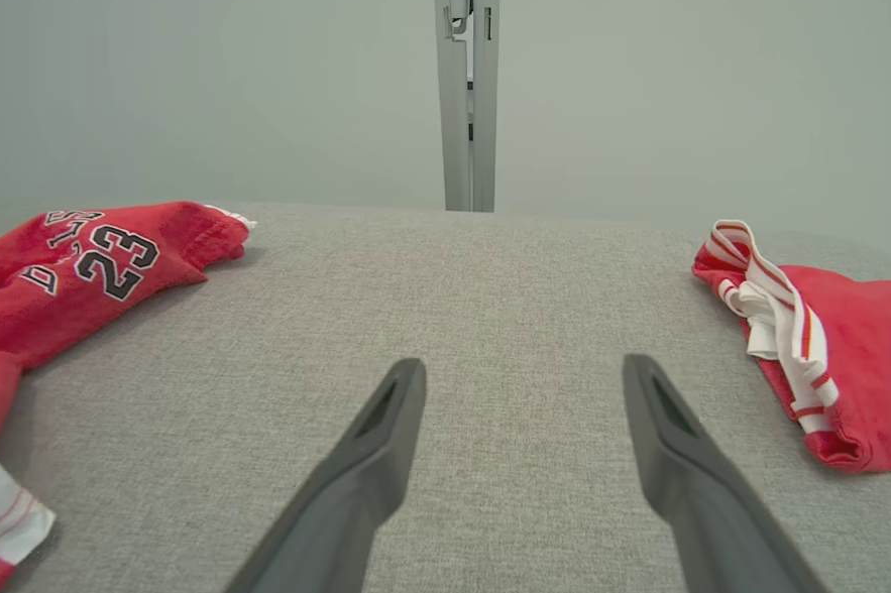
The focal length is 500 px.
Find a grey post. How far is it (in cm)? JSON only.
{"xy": [469, 92], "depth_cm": 65.9}
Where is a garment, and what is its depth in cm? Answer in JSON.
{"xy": [11, 292], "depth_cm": 22.3}
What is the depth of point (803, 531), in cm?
19.4
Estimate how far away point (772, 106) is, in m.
0.63
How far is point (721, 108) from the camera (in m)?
0.64
